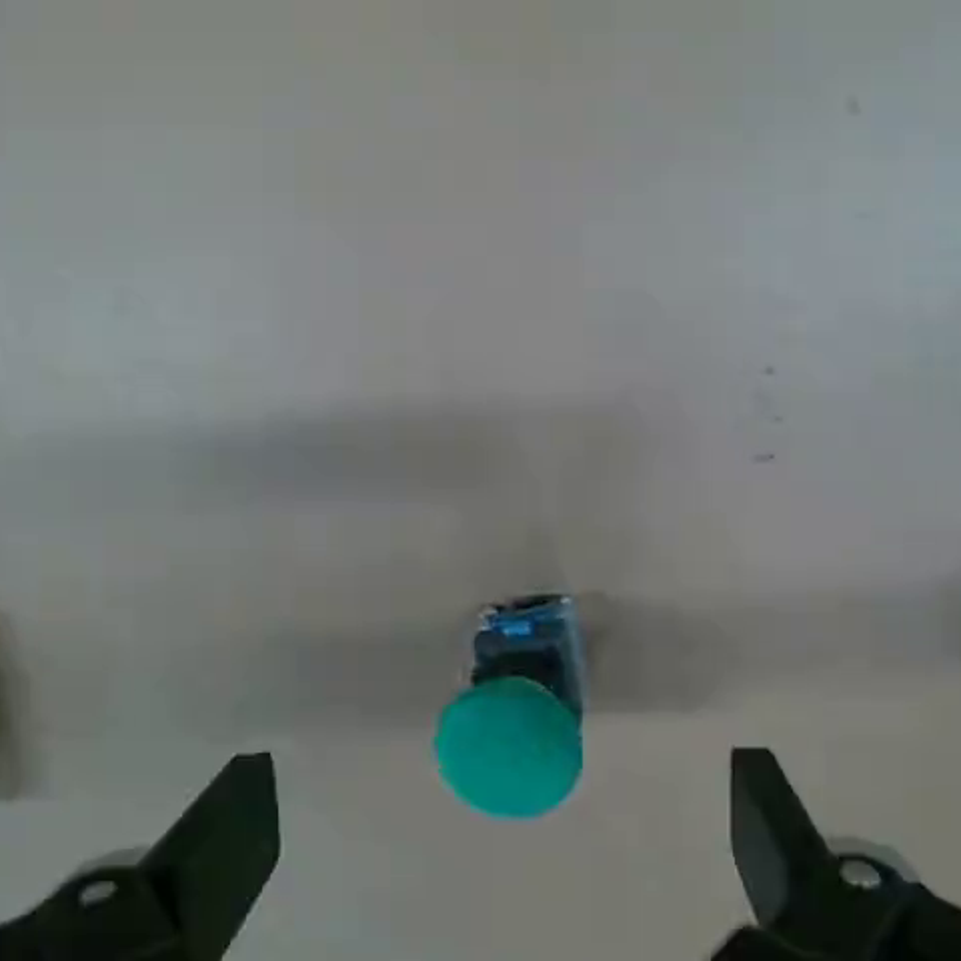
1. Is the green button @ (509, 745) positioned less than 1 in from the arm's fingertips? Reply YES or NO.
NO
